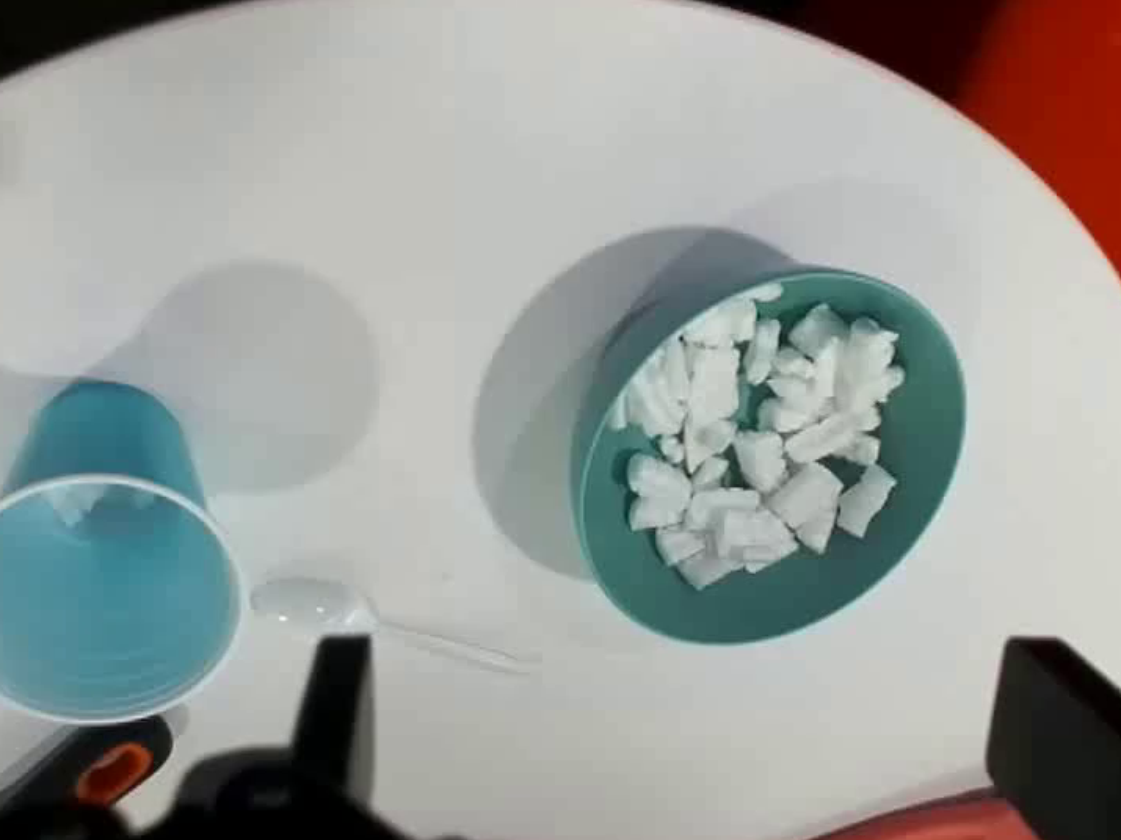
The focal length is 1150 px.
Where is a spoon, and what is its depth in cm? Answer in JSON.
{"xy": [311, 604], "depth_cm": 52.5}
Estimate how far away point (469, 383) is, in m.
0.490
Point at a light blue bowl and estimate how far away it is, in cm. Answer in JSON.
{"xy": [750, 607], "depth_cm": 52.2}
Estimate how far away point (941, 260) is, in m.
0.514
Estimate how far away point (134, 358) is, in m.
0.450
